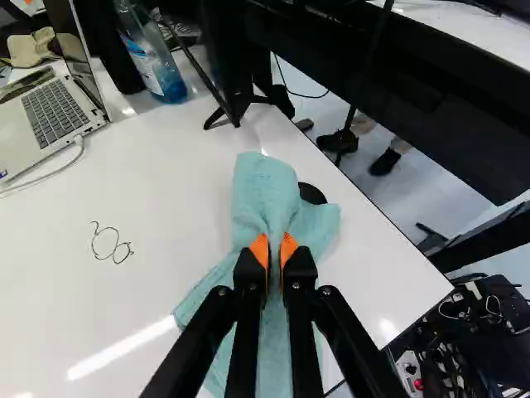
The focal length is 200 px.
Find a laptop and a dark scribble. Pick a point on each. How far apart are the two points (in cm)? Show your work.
Laptop: at (56, 114), depth ≈ 41.4 cm
Dark scribble: at (118, 250), depth ≈ 26.5 cm
Difference in the image plane ≈ 36.9 cm
Depth difference = 41.4 − 26.5 = 14.9 cm
Distance = √(difference in the image plane² + depth difference²) = √(36.9² + 14.9²) = 39.8 cm
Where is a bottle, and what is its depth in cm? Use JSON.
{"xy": [152, 56], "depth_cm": 35.8}
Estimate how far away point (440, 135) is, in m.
0.292
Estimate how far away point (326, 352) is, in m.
0.201
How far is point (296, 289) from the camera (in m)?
0.126
